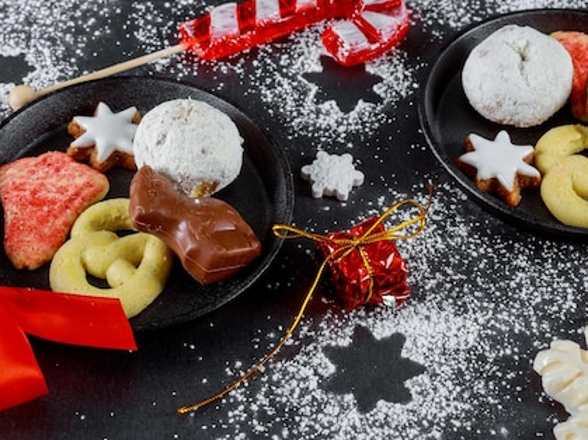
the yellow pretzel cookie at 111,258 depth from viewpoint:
0.582m
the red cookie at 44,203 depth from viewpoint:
0.601m
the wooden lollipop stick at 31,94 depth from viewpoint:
0.649m
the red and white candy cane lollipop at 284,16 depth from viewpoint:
0.692m
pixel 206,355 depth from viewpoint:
0.583m
